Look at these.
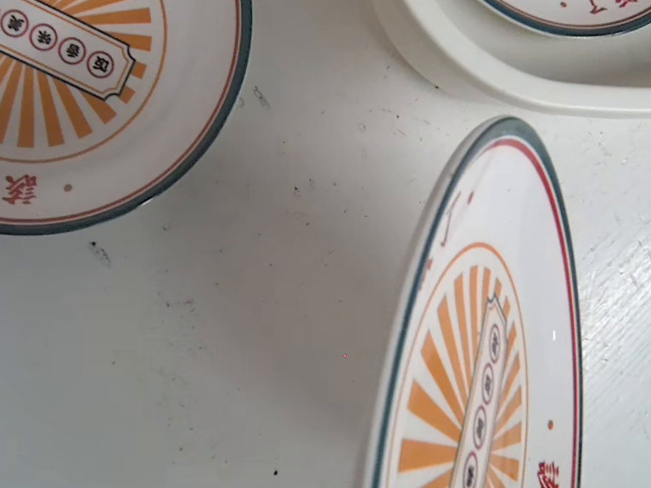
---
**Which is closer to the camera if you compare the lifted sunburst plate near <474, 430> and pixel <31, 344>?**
It looks like the lifted sunburst plate near <474, 430> is nearer.

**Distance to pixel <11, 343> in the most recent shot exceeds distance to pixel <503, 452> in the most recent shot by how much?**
Pixel <11, 343> in the most recent shot is 8 cm farther back.

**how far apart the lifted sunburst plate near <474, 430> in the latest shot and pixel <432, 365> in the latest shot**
I'd say 4 cm.

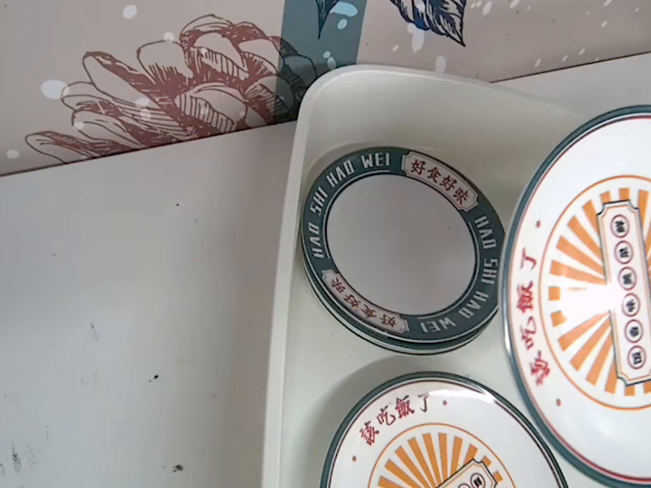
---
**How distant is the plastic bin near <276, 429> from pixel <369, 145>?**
They're about 28 cm apart.

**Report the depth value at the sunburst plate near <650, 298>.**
Close to 30 cm.

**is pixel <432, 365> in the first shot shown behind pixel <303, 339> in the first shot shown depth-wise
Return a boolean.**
False

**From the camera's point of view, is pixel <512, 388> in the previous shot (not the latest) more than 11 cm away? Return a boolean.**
True

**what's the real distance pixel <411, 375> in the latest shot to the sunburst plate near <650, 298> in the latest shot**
Around 18 cm.

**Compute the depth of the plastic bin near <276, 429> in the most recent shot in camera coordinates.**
It's 32 cm away.

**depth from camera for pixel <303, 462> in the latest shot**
Its depth is about 40 cm.

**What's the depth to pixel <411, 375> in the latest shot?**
About 42 cm from the camera.

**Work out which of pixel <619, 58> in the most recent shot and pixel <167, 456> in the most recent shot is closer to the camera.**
Pixel <167, 456> in the most recent shot.

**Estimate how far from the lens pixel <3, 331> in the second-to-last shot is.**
It's 25 cm away.

